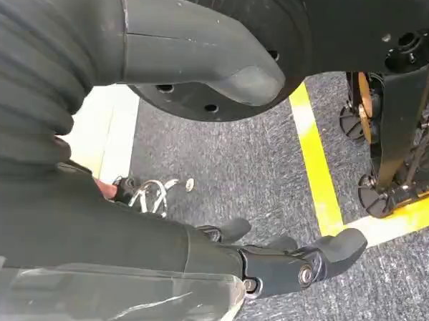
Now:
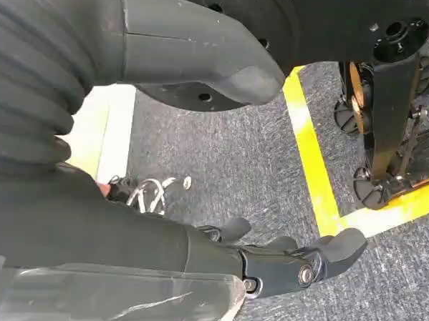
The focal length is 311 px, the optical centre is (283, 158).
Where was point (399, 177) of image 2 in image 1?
[405, 186]
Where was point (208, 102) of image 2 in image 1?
[213, 113]
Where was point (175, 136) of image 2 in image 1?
[178, 138]
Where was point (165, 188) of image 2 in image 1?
[167, 189]
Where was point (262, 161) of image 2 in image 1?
[266, 165]
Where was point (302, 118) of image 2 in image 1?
[307, 123]
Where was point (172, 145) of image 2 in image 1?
[175, 146]
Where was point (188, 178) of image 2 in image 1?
[191, 180]
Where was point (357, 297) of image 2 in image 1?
[360, 306]
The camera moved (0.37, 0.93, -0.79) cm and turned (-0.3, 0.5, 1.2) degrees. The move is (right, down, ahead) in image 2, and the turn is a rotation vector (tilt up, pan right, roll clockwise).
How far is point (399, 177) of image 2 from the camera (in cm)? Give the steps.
In image 1: (405, 186)
Lens distortion: small
Corrected for the turn = (405, 186) rotated by (0.3, -0.5, -1.2) degrees = (402, 182)
Disparity in y = 182 - 177 = 5 px, too small to triangulate
Depth: about 60.1 cm
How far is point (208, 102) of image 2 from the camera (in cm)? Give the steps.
In image 1: (213, 113)
Lens distortion: small
Corrected for the turn = (213, 113) rotated by (0.3, -0.5, -1.2) degrees = (209, 113)
Disparity in y = 113 - 102 = 11 px
Pixels from centre = 113 - 158 = -45 px
Depth = (focal length * move down - pixels from centre * move ahead) / disparity = (311 * 0.93 - (-45) * (-0.79)) / 11 = (289.23 - 35.55) / 11 = 253.68 / 11 = 23.1 cm
